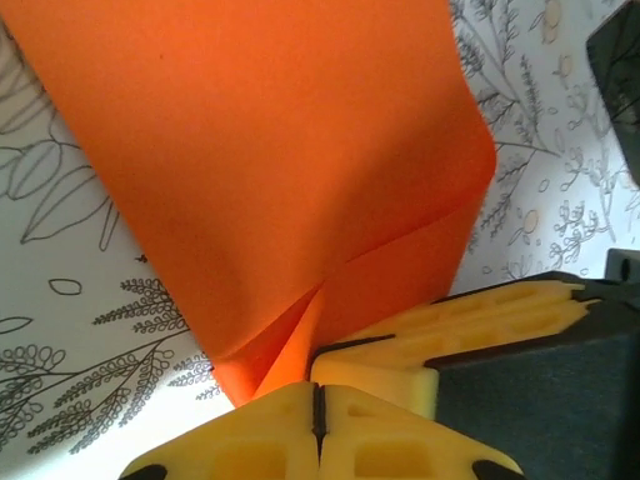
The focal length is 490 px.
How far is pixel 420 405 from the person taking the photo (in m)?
0.092

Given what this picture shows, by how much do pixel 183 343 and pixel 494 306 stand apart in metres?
0.072

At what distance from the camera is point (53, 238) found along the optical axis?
3.19 inches

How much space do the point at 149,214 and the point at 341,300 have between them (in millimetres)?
55

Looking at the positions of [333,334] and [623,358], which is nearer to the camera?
[623,358]

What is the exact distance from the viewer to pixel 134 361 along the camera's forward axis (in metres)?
0.095

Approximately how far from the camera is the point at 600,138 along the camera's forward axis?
196mm

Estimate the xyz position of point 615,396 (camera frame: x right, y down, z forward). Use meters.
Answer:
(0.050, 0.027, 0.084)

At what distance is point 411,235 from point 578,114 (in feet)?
0.316

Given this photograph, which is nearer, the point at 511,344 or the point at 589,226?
the point at 511,344

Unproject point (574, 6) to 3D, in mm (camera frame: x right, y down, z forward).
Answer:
(86, -78, 163)

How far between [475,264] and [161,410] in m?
0.107

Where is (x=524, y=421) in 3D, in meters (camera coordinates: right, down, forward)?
(0.037, 0.033, 0.088)

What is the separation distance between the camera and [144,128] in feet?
0.276

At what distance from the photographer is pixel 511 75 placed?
15.0cm

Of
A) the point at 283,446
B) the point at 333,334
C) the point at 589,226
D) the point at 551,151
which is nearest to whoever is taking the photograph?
the point at 283,446

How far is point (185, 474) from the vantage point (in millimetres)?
61

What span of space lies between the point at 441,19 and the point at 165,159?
0.080 meters

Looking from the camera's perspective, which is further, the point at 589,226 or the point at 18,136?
the point at 589,226

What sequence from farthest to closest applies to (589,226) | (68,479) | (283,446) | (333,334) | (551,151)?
1. (589,226)
2. (551,151)
3. (333,334)
4. (68,479)
5. (283,446)

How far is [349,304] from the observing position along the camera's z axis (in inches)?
4.95

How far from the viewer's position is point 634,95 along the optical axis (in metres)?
0.108

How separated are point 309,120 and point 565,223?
0.134m
